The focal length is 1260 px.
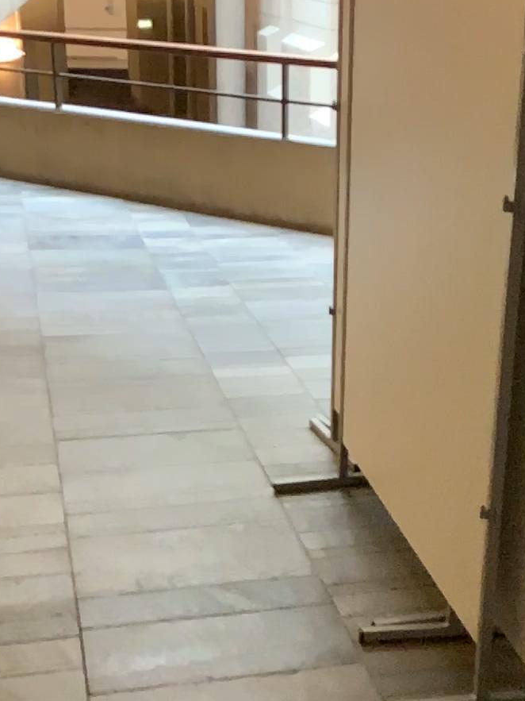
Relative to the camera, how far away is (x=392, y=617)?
2906 millimetres

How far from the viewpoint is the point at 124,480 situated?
3715mm

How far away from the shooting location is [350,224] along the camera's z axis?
3.34 metres

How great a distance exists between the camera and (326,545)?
10.8ft

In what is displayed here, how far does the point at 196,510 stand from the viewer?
3.51 metres

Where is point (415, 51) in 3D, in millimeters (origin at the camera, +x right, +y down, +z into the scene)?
(342, -659, 2848)

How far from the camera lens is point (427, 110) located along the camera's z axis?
2693 mm

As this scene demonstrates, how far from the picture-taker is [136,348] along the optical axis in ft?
16.3

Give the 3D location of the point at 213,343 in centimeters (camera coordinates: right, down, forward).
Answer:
(-19, -3, 504)

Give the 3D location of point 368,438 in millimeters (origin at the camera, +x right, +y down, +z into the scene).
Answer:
(279, 232, 3313)

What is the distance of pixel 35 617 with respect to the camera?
9.67ft

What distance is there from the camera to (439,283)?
2.64 metres
